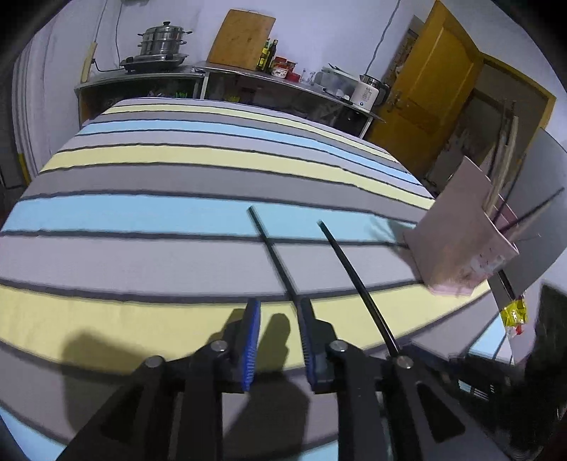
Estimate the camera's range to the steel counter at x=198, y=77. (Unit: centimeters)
73.7 cm
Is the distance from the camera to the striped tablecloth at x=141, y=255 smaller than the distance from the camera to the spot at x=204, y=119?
Yes
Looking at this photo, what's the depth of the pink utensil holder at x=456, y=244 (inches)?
6.9 in
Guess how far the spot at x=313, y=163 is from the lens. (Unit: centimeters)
29.8 cm
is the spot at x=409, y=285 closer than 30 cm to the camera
Yes
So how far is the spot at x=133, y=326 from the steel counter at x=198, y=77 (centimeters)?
111.1 cm
